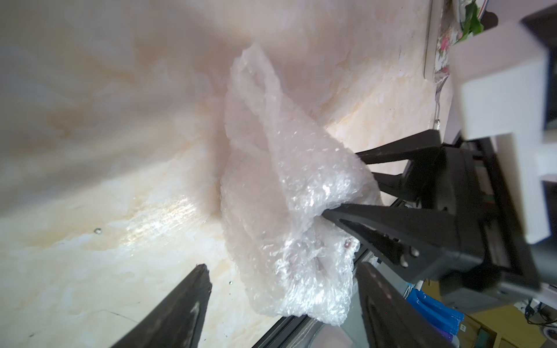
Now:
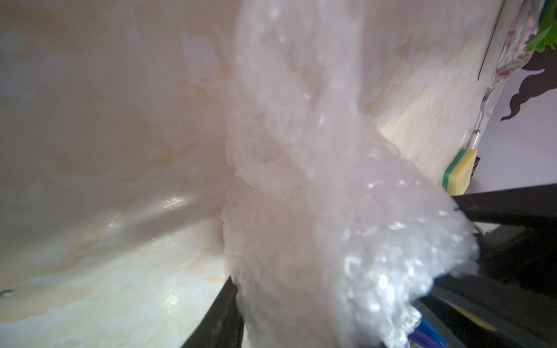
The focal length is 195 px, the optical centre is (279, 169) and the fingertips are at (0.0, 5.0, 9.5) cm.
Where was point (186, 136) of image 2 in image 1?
[196, 133]
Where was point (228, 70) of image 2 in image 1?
[218, 91]
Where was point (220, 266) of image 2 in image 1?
[222, 227]
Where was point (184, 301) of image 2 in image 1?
[199, 253]
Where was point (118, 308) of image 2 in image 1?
[157, 251]
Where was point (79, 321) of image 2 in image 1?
[135, 257]
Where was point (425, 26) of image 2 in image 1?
[359, 46]
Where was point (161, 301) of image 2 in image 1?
[184, 251]
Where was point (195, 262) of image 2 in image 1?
[205, 222]
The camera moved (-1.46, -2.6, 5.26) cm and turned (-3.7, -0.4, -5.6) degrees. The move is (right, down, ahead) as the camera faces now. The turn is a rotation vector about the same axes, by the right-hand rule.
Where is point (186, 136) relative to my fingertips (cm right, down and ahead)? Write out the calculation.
In image 1: (196, 133)
Lens distortion: small
Corrected for the turn = (196, 133) rotated by (3.7, 0.4, 5.6) degrees = (201, 112)
Parallax in y = 112 - 136 = -24 px
Pixels from centre = 112 - 169 = -57 px
Depth = (focal length × move down - pixels from centre × move ahead) / parallax = (195 × (-2.6) - (-57) × 5.26) / (-24) = (-507 - (-299.82)) / (-24) = -207.18 / (-24) = 8.6 cm
Right of the camera ≈ -4.1 cm
Down from the camera ≈ -1.3 cm
From the fingertips = (right, down, depth) - fingertips = (-4.1, -1.3, 8.6) - (0.0, 5.0, 9.5) = (-4.1, -6.3, -0.9) cm
Would closing now pinch that exact spot? no
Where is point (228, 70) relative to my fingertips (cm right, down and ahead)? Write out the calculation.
In image 1: (218, 91)
Lens distortion: small
Corrected for the turn = (218, 91) rotated by (3.7, 0.4, 5.6) degrees = (226, 70)
Parallax in x = 226 - 228 = -2 px, too small to triangulate
Depth by eye ≈ 8.7 cm
Right of the camera ≈ -2.3 cm
Down from the camera ≈ -4.1 cm
From the fingertips = (right, down, depth) - fingertips = (-2.3, -4.1, 8.7) - (0.0, 5.0, 9.5) = (-2.3, -9.1, -0.8) cm
Would closing now pinch that exact spot? no
